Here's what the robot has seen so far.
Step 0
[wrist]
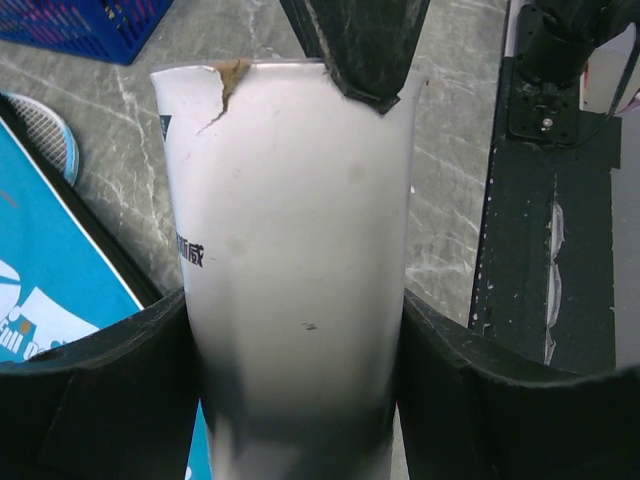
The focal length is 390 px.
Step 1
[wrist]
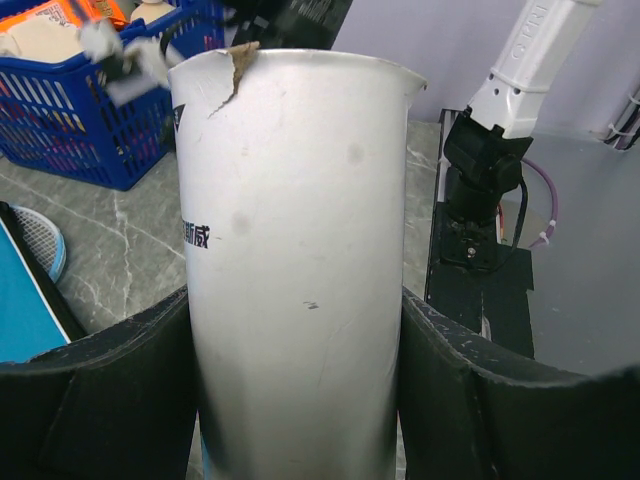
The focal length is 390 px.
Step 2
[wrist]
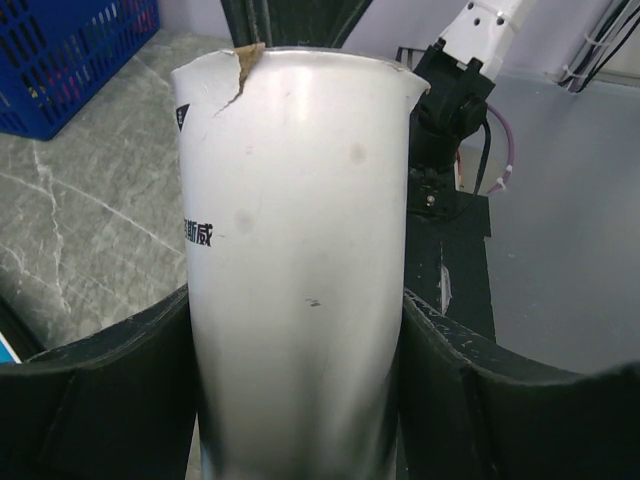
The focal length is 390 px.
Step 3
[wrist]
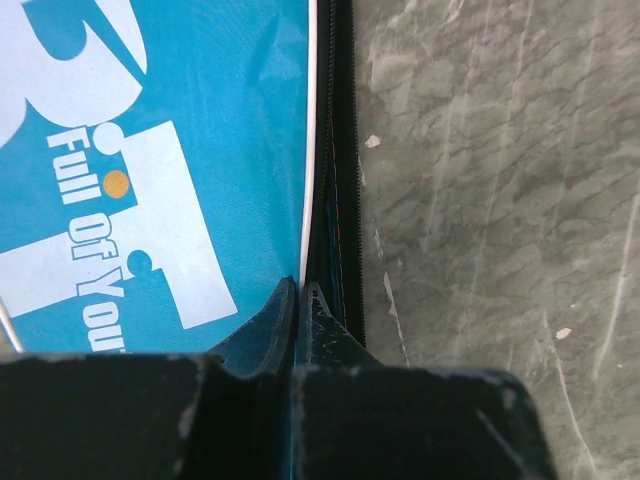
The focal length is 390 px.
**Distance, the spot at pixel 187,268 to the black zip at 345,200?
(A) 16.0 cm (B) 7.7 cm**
B

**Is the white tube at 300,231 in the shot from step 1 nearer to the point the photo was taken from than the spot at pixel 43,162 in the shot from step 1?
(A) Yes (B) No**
A

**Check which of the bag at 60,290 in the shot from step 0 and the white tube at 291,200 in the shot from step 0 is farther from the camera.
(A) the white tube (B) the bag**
B

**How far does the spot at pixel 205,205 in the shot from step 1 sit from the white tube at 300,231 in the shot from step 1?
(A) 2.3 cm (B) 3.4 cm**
A

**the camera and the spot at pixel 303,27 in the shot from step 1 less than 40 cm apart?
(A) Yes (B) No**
A

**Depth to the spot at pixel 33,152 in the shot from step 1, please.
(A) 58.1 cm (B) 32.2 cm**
A

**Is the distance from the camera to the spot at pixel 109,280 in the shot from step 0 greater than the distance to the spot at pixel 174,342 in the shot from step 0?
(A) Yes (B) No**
A

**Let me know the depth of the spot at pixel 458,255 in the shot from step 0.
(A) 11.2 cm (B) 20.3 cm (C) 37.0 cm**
C

